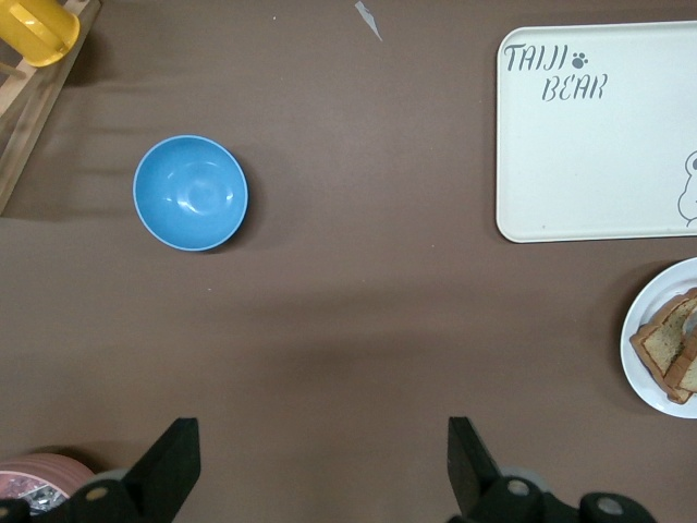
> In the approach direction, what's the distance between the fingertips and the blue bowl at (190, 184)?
That'd be 37.6 centimeters.
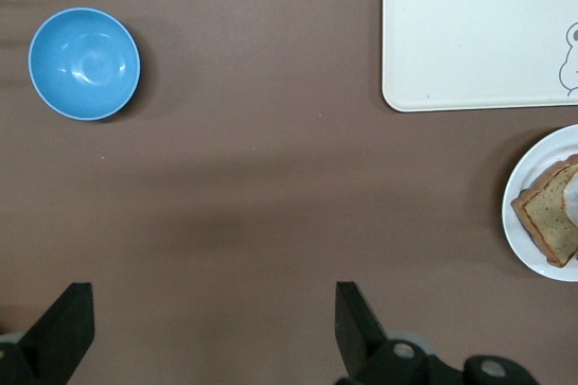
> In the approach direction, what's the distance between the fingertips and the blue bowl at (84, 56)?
That'd be 37.7 centimeters.
